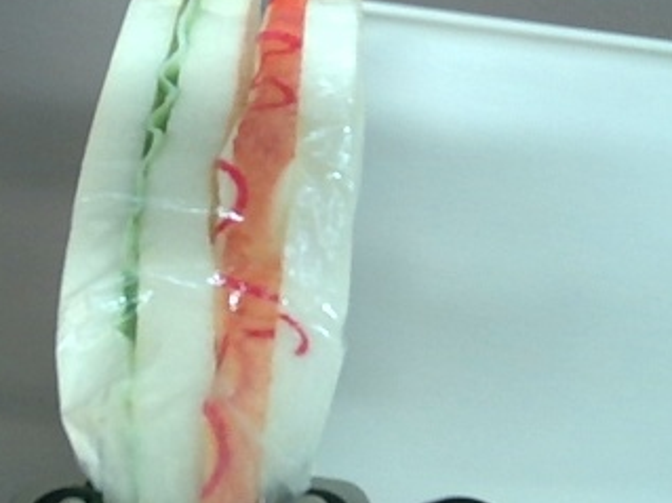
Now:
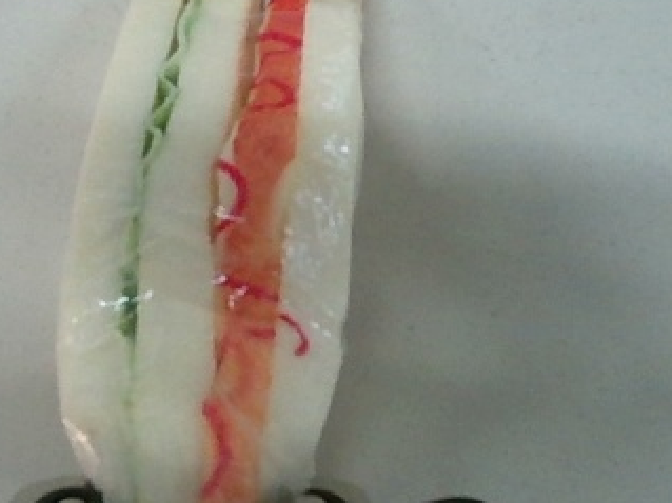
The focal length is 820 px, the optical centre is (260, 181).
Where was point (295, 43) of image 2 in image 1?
moved
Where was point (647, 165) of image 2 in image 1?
out of view
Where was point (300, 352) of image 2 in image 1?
moved
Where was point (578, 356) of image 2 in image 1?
out of view
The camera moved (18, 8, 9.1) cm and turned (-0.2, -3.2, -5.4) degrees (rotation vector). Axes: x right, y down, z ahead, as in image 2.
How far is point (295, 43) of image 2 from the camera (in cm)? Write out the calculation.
Same point in image 1: it moved, so can't triangulate
Depth ≈ 14.8 cm
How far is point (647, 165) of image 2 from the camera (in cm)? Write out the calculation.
Same point in image 1: out of view, so can't triangulate
Depth ≈ 18.8 cm
